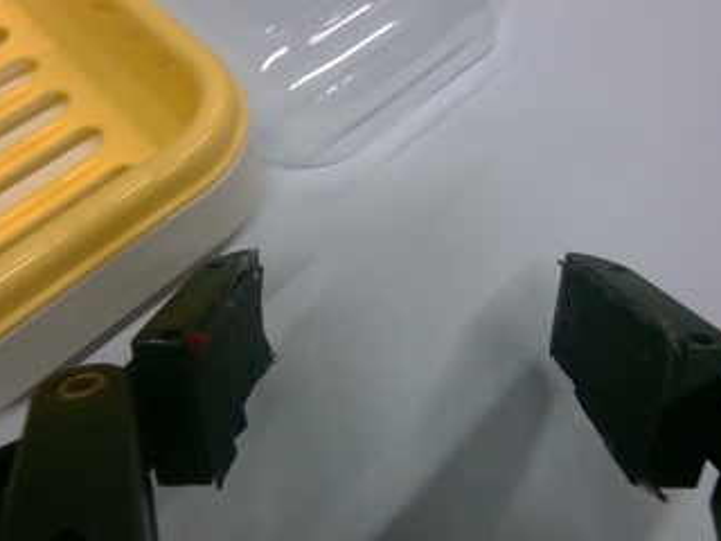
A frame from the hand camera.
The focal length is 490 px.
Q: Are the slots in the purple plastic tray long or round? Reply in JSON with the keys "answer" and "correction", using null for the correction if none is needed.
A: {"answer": "long", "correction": "The slotted plastic tray is yellow, not purple."}
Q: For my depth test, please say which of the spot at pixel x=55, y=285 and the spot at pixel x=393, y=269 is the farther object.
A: spot at pixel x=393, y=269
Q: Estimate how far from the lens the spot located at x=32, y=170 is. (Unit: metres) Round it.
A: 0.18
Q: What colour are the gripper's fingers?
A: Black, or nearly black
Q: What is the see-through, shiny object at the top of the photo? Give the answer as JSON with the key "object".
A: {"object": "clear plastic container"}
